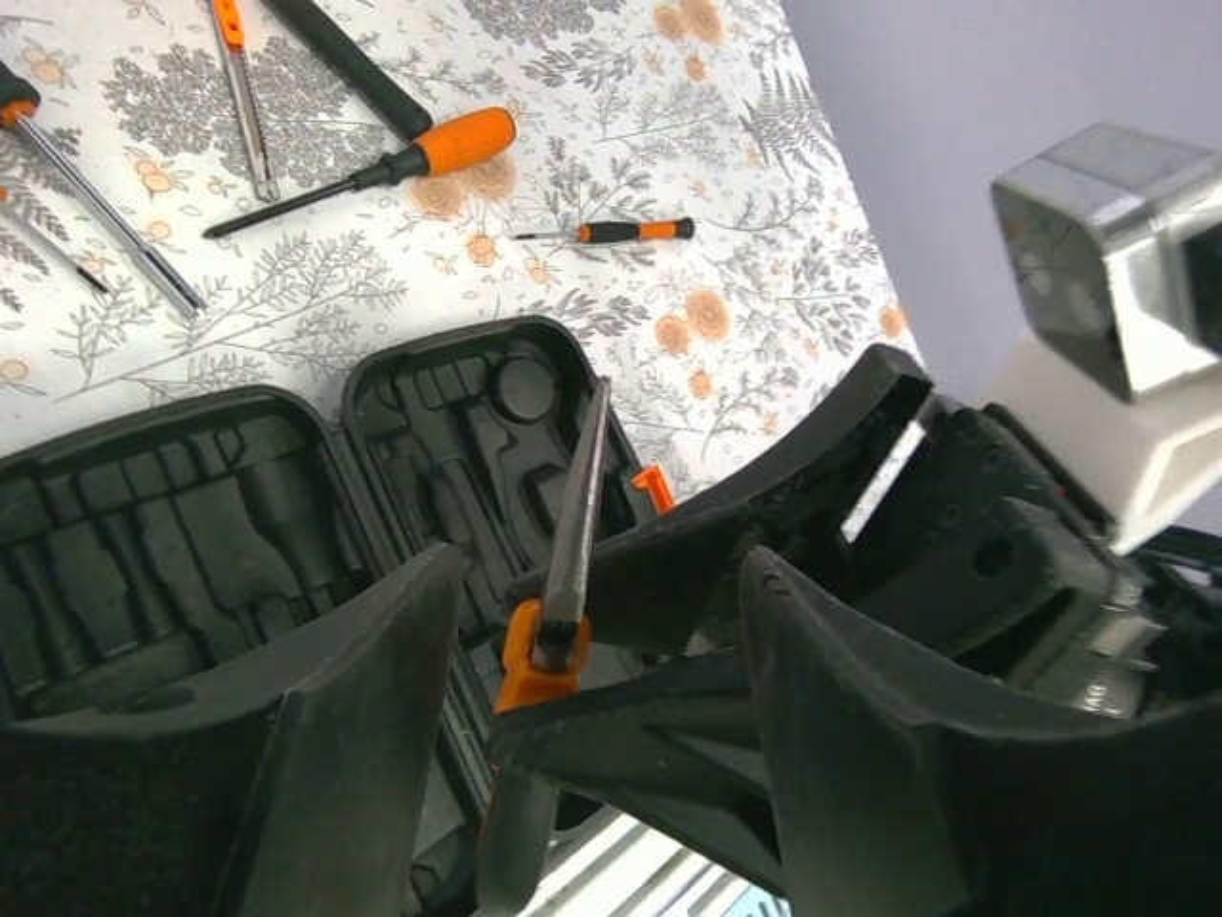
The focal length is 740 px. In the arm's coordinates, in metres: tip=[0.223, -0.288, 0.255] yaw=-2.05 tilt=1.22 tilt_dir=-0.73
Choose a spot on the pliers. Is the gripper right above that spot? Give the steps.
Pliers: at (545, 654)
Spot straight below the gripper: (559, 569)
Offset right in the picture ≈ 0.004 m
Offset up in the picture ≈ -0.018 m
Picture right, in the arm's axes = (cos(yaw), sin(yaw)) = (cos(-2.05), sin(-2.05)) = (-0.461, -0.887)
Picture up, in the arm's axes = (-sin(yaw), cos(yaw)) = (0.887, -0.461)
Move = offset right × picture right + offset up × picture up = 0.004 × (-0.461, -0.887) + (-0.018) × (0.887, -0.461) = (-0.018, 0.005) m
Goal = tip + move = (0.223, -0.288) + (-0.018, 0.005) = (0.205, -0.283) m
Distance to move = √((-0.018)² + 0.005²) = 0.019 m
Lined up (within 0.02 m)? 0.019 < 0.02, so yes
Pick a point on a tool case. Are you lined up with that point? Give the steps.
Tool case: at (180, 533)
Spot straight below the gripper: (559, 569)
Offset right in the picture ≈ -0.057 m
Offset up in the picture ≈ 0.031 m
Picture right, in the arm's axes = (cos(yaw), sin(yaw)) = (cos(-2.05), sin(-2.05)) = (-0.461, -0.887)
Picture up, in the arm's axes = (-sin(yaw), cos(yaw)) = (0.887, -0.461)
Move = offset right × picture right + offset up × picture up = -0.057 × (-0.461, -0.887) + 0.031 × (0.887, -0.461) = (0.054, 0.036) m
Goal = tip + move = (0.223, -0.288) + (0.054, 0.036) = (0.277, -0.252) m
Distance to move = √(0.054² + 0.036²) = 0.065 m
Lined up (within 0.02 m)? 0.065 ≥ 0.02, so no
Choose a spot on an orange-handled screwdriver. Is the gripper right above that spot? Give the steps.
Orange-handled screwdriver: at (592, 234)
Spot straight below the gripper: (559, 569)
Offset right in the picture ≈ 0.144 m
Offset up in the picture ≈ 0.247 m
Picture right, in the arm's axes = (cos(yaw), sin(yaw)) = (cos(-2.05), sin(-2.05)) = (-0.461, -0.887)
Picture up, in the arm's axes = (-sin(yaw), cos(yaw)) = (0.887, -0.461)
Move = offset right × picture right + offset up × picture up = 0.144 × (-0.461, -0.887) + 0.247 × (0.887, -0.461) = (0.153, -0.242) m
Goal = tip + move = (0.223, -0.288) + (0.153, -0.242) = (0.376, -0.530) m
Distance to move = √(0.153² + (-0.242)²) = 0.286 m
Lined up (within 0.02 m)? 0.286 ≥ 0.02, so no
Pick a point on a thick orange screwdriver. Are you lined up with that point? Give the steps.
Thick orange screwdriver: at (472, 138)
Spot straight below the gripper: (559, 569)
Offset right in the picture ≈ 0.055 m (as if seen from straight overhead; perspective puts the point's pixel left of the landing spot)
Offset up in the picture ≈ 0.270 m
Picture right, in the arm's axes = (cos(yaw), sin(yaw)) = (cos(-2.05), sin(-2.05)) = (-0.461, -0.887)
Picture up, in the arm's axes = (-sin(yaw), cos(yaw)) = (0.887, -0.461)
Move = offset right × picture right + offset up × picture up = 0.055 × (-0.461, -0.887) + 0.270 × (0.887, -0.461) = (0.214, -0.173) m
Goal = tip + move = (0.223, -0.288) + (0.214, -0.173) = (0.437, -0.461) m
Distance to move = √(0.214² + (-0.173)²) = 0.275 m
Lined up (within 0.02 m)? 0.275 ≥ 0.02, so no
